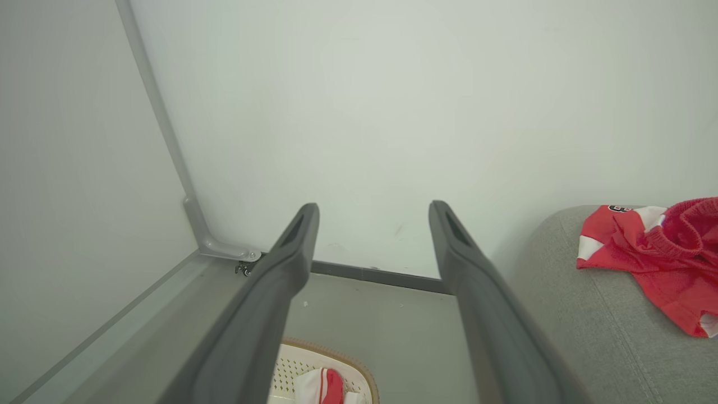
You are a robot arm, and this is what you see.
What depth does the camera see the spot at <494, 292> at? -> Approximately 0.071 m.
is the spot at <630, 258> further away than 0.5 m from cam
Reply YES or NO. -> NO.
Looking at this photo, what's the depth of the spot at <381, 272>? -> Approximately 0.773 m.
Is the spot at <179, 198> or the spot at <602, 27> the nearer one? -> The spot at <602, 27>.
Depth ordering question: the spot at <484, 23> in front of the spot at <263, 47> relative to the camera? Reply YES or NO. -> YES.
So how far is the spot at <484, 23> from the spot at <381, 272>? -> Approximately 0.605 m.
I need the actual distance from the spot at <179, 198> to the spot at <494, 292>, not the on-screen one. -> Approximately 0.884 m.
